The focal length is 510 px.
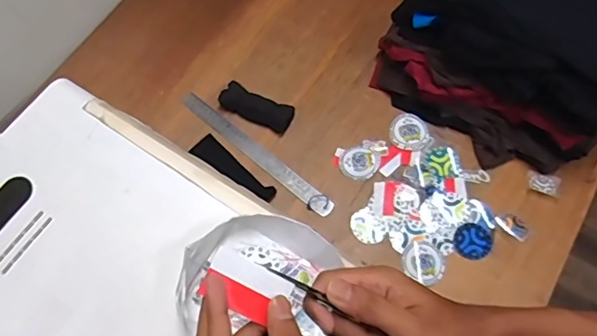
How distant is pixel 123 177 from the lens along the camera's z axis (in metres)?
0.635

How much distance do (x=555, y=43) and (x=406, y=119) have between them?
0.247m

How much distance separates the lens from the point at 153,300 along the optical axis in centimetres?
58.2

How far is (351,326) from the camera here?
0.374 metres

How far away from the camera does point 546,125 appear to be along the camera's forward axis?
0.748m

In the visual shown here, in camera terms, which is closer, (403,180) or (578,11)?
(403,180)

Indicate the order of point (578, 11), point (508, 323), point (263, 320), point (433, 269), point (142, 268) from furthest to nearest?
point (578, 11)
point (433, 269)
point (142, 268)
point (508, 323)
point (263, 320)

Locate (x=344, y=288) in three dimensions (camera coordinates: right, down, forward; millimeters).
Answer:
(32, 85, 362)

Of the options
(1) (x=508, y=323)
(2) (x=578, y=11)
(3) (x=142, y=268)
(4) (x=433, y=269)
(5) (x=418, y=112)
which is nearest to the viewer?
(1) (x=508, y=323)

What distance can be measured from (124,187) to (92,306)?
0.145m

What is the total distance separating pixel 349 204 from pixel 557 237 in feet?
1.026

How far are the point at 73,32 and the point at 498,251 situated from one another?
1.023m

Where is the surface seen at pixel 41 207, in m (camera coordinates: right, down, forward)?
(-0.322, 0.050, 0.629)

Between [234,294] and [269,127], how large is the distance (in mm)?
531

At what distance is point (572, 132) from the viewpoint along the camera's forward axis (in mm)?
728

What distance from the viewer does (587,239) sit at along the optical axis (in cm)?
157.2

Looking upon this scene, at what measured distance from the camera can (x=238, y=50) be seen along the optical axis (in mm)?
927

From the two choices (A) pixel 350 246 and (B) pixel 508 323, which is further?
(A) pixel 350 246

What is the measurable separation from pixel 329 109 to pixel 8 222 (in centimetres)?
50.4

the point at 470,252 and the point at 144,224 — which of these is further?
the point at 470,252

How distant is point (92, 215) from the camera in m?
0.618

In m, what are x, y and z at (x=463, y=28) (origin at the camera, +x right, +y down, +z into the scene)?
(0.231, -0.195, 0.720)

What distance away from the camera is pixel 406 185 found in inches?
31.92
